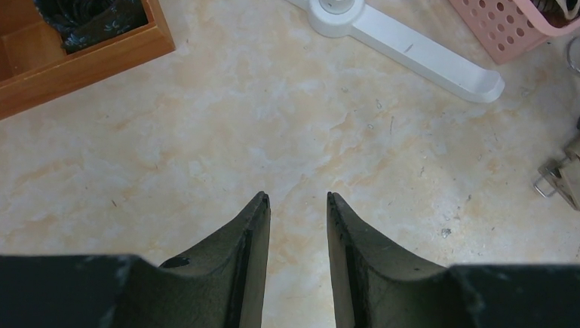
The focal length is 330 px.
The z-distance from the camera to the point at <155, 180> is 13.3 inches.
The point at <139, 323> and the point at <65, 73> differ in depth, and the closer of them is the point at <139, 323>.
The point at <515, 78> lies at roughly 13.2 inches from the camera.
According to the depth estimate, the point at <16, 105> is 13.3 inches from the camera.
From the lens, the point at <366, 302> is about 2.6 inches away.
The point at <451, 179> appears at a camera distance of 12.8 inches.
